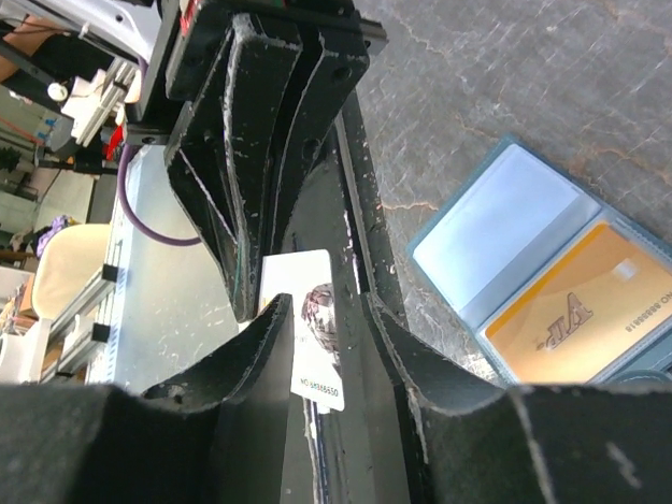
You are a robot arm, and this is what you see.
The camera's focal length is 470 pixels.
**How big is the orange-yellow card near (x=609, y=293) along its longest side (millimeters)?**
86

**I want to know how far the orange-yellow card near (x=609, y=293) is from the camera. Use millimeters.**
222

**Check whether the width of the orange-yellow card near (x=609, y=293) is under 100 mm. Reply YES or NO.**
YES

